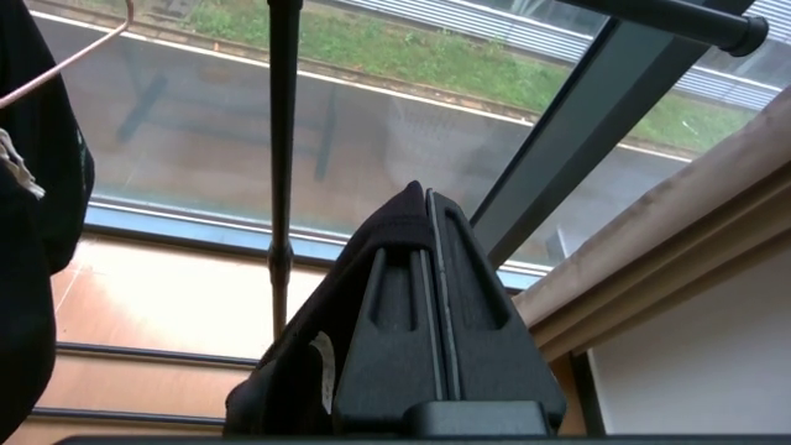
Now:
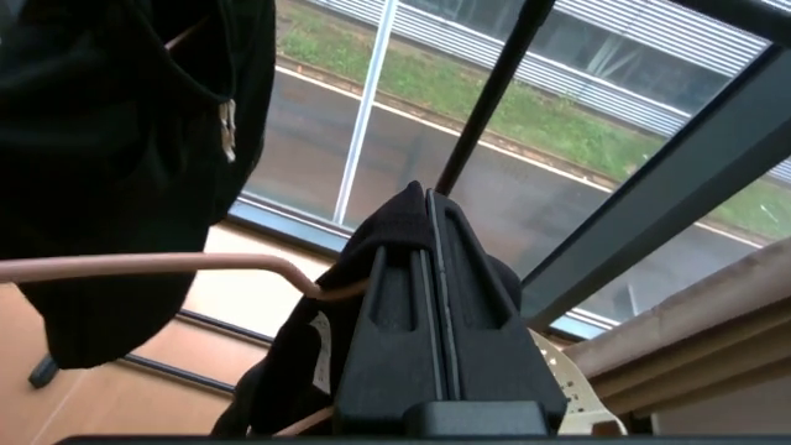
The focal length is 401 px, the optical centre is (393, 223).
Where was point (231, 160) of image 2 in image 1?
[40, 195]
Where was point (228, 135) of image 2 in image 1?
[18, 169]
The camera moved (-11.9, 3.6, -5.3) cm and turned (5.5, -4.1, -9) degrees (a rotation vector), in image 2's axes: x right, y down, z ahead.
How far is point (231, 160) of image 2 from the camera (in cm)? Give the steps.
In image 1: (40, 195)
Lens distortion: small
Corrected for the turn = (40, 195) rotated by (-5.5, 4.1, 9) degrees = (96, 185)
Parallax in x = 96 - 231 = -135 px
Pixels from centre = 96 - 393 = -297 px
Depth = (focal length · move right - pixels from centre · move ahead) / parallax = (401 · (-11.9) - (-297) · (-5.3)) / (-135) = (-4771.9 - 1574.1) / (-135) = -6346 / (-135) = 47.0 cm
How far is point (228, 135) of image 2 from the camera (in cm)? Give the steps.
In image 1: (18, 169)
Lens distortion: small
Corrected for the turn = (18, 169) rotated by (-5.5, 4.1, 9) degrees = (82, 158)
Parallax in x = 82 - 228 = -146 px
Pixels from centre = 82 - 393 = -311 px
Depth = (focal length · move right - pixels from centre · move ahead) / parallax = (401 · (-11.9) - (-311) · (-5.3)) / (-146) = (-4771.9 - 1648.3) / (-146) = -6420.2 / (-146) = 44.0 cm
